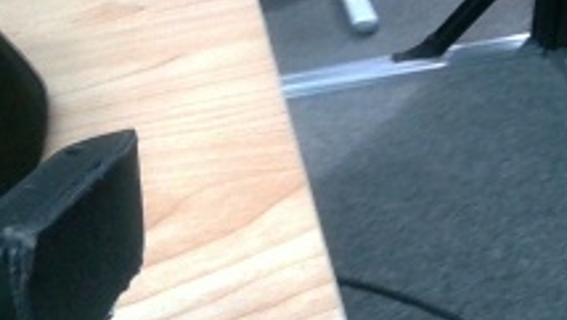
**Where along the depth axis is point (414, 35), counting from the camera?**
About 1.431 meters.

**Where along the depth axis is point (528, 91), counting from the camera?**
About 1.192 meters.

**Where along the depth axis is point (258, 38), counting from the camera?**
About 0.274 meters.

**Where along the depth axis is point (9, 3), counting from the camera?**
About 0.349 meters.

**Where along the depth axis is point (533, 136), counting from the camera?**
About 1.084 meters.

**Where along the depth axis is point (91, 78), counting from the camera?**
About 0.267 meters.

